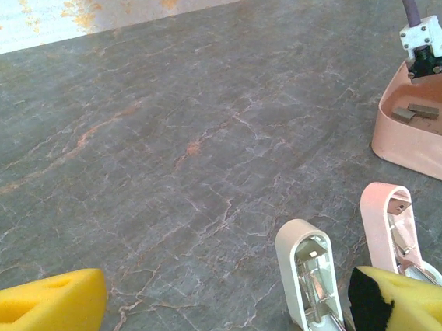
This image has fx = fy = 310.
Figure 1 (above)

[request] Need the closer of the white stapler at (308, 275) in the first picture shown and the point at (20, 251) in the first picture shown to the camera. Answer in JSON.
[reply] {"answer": "white stapler at (308, 275) in the first picture shown"}
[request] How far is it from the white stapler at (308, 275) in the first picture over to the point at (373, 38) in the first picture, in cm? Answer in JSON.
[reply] {"answer_cm": 42.1}
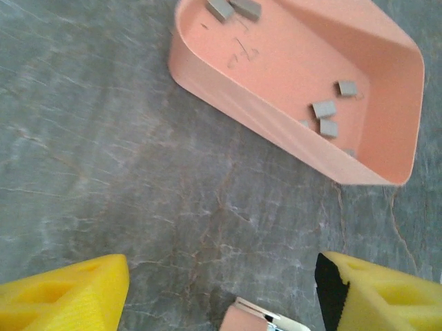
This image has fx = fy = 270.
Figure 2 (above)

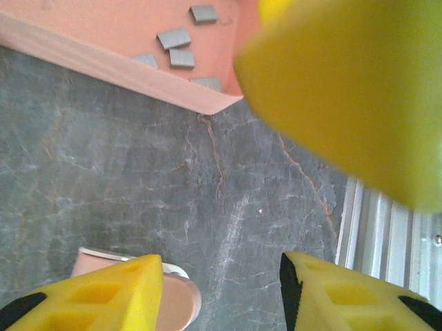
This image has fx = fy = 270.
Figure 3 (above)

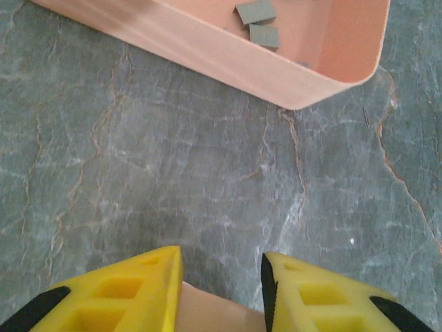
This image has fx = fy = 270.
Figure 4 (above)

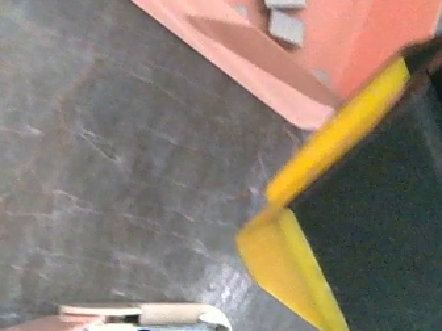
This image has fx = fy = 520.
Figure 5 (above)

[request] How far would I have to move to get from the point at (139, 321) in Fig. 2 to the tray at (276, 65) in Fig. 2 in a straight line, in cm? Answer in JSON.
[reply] {"answer_cm": 19.3}
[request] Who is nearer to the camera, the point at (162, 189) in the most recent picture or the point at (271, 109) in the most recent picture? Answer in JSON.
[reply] {"answer": "point at (162, 189) in the most recent picture"}
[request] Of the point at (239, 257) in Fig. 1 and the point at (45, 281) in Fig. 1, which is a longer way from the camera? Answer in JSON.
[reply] {"answer": "point at (239, 257) in Fig. 1"}
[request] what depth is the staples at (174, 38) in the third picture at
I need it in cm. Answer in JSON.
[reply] {"answer_cm": 19.5}
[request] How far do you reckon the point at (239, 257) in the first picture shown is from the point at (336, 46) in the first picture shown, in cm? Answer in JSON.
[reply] {"answer_cm": 35.1}
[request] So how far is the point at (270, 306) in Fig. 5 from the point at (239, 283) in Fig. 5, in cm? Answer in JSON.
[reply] {"answer_cm": 1.8}
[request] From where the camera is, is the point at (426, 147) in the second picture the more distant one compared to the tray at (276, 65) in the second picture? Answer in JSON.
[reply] {"answer": true}
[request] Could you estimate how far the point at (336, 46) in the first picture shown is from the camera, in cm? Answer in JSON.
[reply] {"answer_cm": 42.8}
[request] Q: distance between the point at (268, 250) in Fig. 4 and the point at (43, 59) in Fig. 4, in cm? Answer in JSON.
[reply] {"answer_cm": 14.2}
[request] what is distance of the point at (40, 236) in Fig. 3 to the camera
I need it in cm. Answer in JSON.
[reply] {"answer_cm": 14.5}
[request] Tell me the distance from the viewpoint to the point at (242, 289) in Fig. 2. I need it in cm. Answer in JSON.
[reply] {"answer_cm": 16.5}
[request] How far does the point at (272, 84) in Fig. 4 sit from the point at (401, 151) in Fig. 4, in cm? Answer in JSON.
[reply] {"answer_cm": 10.4}
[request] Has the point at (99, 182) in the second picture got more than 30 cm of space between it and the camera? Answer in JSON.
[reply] {"answer": false}
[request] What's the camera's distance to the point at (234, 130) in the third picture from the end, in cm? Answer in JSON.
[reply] {"answer_cm": 20.6}
